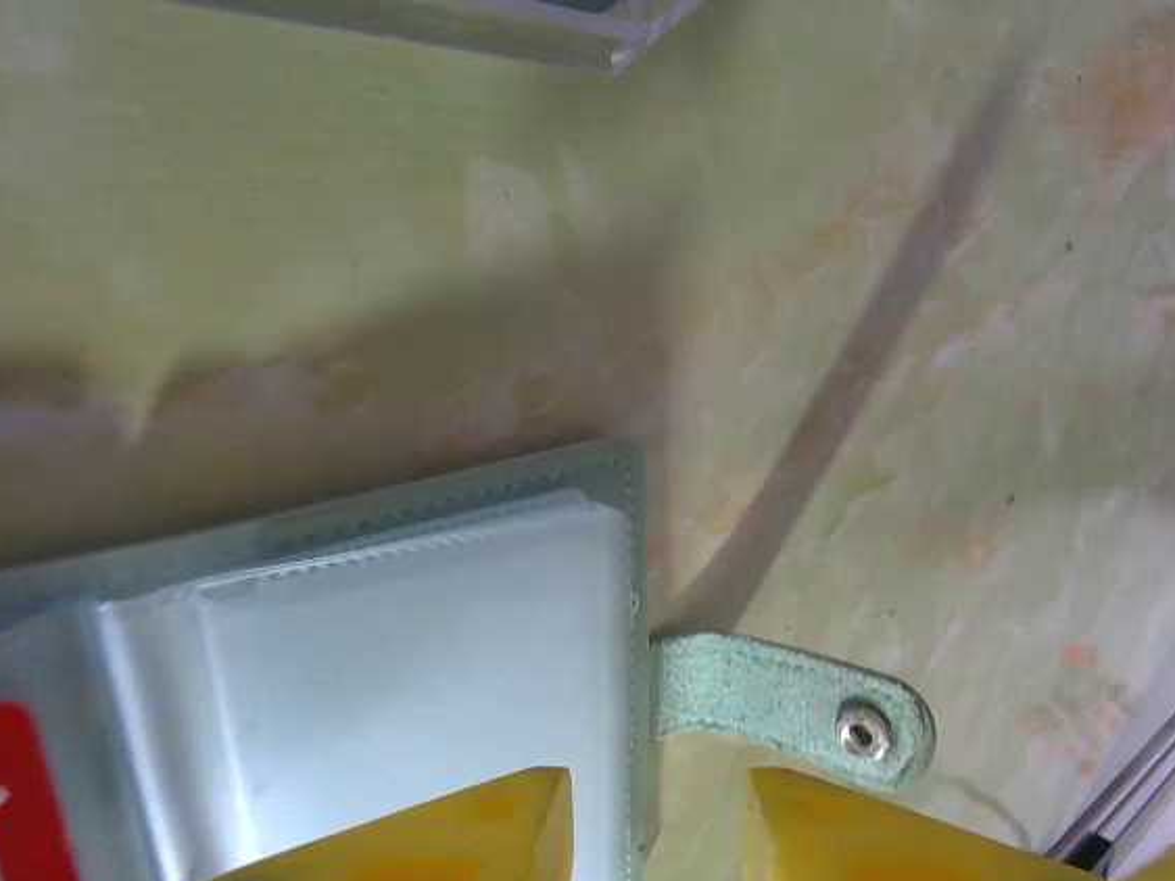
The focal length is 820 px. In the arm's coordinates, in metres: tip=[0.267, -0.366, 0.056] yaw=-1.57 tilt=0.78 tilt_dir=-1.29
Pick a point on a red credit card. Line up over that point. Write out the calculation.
Red credit card: pixel (17, 813)
Where the gripper would land: (502, 655)
Error right in the image ~ -0.056 m
Error up in the image ~ 0.003 m
Image right, in the arm's axes = (cos(yaw), sin(yaw)) = (cos(-1.57), sin(-1.57)) = (0.001, -1.000)
Image up, in the arm's axes = (-sin(yaw), cos(yaw)) = (1.000, 0.001)
Move = error right * image right + error up * image up = -0.056 * (0.001, -1.000) + 0.003 * (1.000, 0.001) = (0.003, 0.056) m
Target = tip + move = (0.267, -0.366) + (0.003, 0.056) = (0.270, -0.310) m
Distance to move = sqrt(0.003**2 + 0.056**2) = 0.056 m
Already lined up (within 0.02 m)? 0.056 >= 0.02, so no
